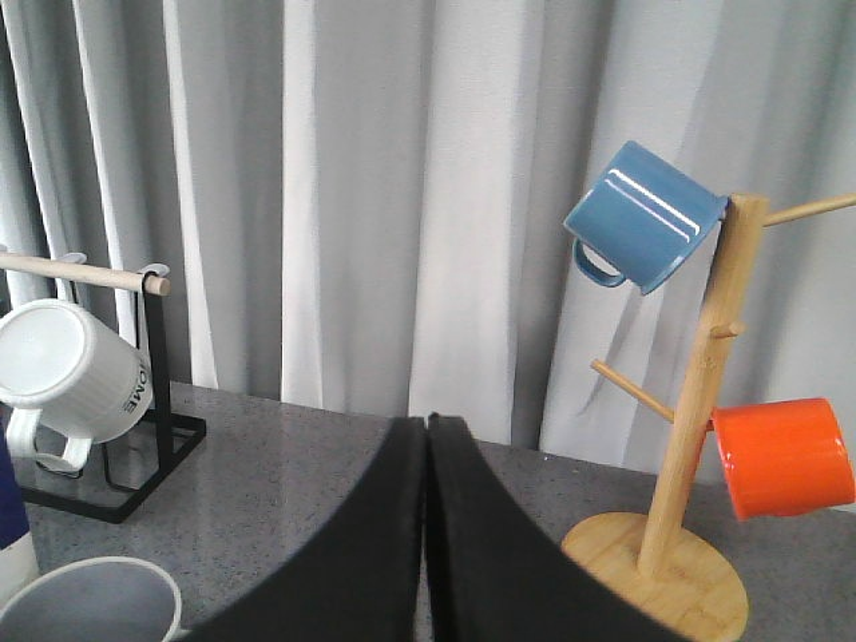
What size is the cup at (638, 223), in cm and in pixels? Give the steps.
Physical size ≈ 8.8 cm
Opposite edges: (594, 280), (678, 173)
Apparent size = √((678 − 594)² + (280 − 173)²) = 136 px
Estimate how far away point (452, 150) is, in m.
0.551
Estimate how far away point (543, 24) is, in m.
0.500
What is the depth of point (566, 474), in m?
0.603
